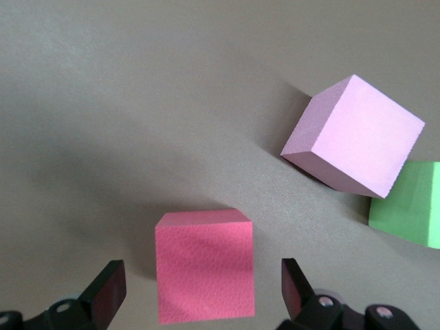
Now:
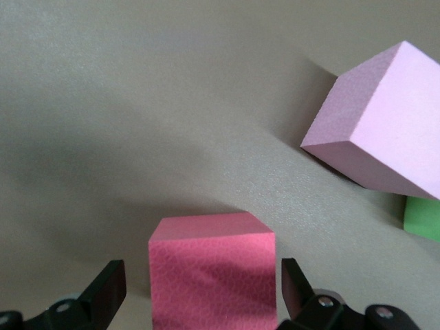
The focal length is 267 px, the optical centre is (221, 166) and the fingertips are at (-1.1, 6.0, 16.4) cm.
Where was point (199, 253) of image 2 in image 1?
[193, 236]
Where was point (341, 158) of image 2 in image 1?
[311, 165]
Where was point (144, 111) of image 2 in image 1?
[151, 125]
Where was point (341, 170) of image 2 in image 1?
[314, 175]
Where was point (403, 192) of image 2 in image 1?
[360, 192]
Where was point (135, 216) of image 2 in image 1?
[143, 211]
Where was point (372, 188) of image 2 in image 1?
[340, 190]
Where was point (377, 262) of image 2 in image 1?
[346, 253]
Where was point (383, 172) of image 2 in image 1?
[341, 176]
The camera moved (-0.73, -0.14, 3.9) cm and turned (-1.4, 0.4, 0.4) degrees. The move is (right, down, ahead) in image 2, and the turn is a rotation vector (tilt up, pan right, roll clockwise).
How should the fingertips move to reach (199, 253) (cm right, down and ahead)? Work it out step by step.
Same point in image 1: (193, 236)
Lens distortion: small
With the camera's turn undone = (193, 236) rotated by (1.4, -0.4, -0.4) degrees = (192, 229)
Shift in y = 229 - 253 = -24 px
Pixels from centre = 229 - 166 = 63 px
Depth = (focal length * move down - pixels from centre * move ahead) / shift = (267 * (-0.14) - 63 * 3.9) / (-24) = (-37.38 - 245.7) / (-24) = -283.08 / (-24) = 11.8 cm
Right of the camera = (x - centre x) * depth / focal length = (199 - 221) * 11.8 / 267 = -1.0 cm
Down from the camera = (y - centre y) * depth / focal length = (253 - 166) * 11.8 / 267 = 3.8 cm
From the fingertips = (right, down, depth) - fingertips = (-1.0, 3.8, 11.8) - (-1.1, 6.0, 16.4) = (0.1, -2.2, -4.6) cm
Between the fingers? no
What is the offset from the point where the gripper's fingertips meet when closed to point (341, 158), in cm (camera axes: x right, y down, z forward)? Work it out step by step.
Same point in image 1: (311, 165)
Lens distortion: small
With the camera's turn undone = (311, 165) rotated by (1.4, -0.4, -0.4) degrees = (309, 158)
Shift in x = 309 - 341 = -32 px
Pixels from centre = 309 - 221 = 88 px
Depth = (focal length * move right - pixels from centre * move ahead) / shift = (267 * (-0.73) - 88 * 3.9) / (-32) = (-194.91 - 343.2) / (-32) = -538.11 / (-32) = 16.8 cm
Right of the camera = (x - centre x) * depth / focal length = (341 - 221) * 16.8 / 267 = 7.6 cm
Down from the camera = (y - centre y) * depth / focal length = (158 - 166) * 16.8 / 267 = -0.5 cm
From the fingertips = (right, down, depth) - fingertips = (7.6, -0.5, 16.8) - (-1.1, 6.0, 16.4) = (8.7, -6.5, 0.4) cm
Between the fingers? no
